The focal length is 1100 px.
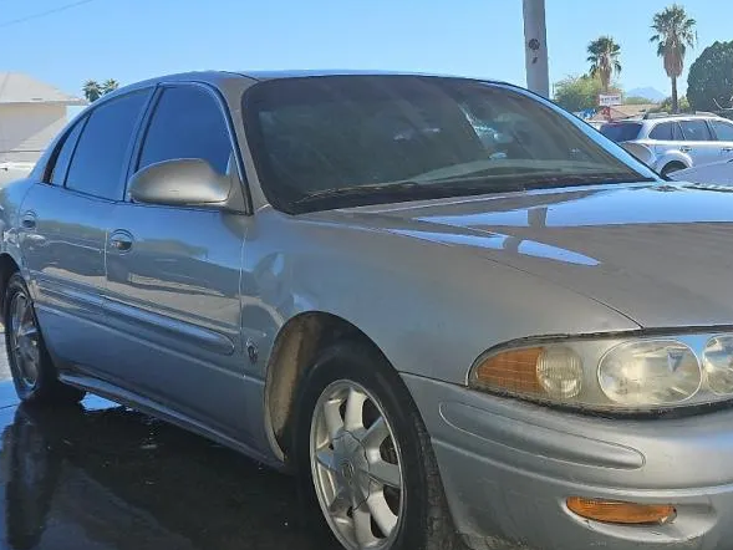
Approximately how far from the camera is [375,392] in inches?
115

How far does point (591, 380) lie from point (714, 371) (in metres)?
0.28

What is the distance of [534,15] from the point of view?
12745mm

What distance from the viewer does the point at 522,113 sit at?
431 cm

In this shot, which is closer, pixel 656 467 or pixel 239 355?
pixel 656 467

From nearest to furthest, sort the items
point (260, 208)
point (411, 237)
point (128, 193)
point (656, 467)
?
point (656, 467) < point (411, 237) < point (260, 208) < point (128, 193)

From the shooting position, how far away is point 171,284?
3995mm

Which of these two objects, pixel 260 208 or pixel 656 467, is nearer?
pixel 656 467

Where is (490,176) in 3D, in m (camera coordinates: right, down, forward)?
(0.43, -0.34, 3.79)

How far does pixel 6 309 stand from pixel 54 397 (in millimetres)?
634

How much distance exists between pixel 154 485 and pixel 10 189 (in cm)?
230

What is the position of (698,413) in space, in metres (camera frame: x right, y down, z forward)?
(0.73, 0.31, 2.35)

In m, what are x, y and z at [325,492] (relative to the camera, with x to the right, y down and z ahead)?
(-0.11, 0.63, 3.23)

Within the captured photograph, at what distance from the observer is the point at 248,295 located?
3.48m

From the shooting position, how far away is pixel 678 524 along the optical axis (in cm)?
231

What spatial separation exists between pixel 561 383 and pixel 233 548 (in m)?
1.57

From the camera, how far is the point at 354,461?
3.07m

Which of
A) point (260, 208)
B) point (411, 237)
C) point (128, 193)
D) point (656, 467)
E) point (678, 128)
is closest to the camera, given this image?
point (656, 467)

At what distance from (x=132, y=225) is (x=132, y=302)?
0.96 ft

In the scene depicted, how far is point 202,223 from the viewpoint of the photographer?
3.84 metres

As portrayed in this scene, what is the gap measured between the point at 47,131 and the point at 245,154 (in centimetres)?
4614

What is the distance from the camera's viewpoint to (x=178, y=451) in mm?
4805
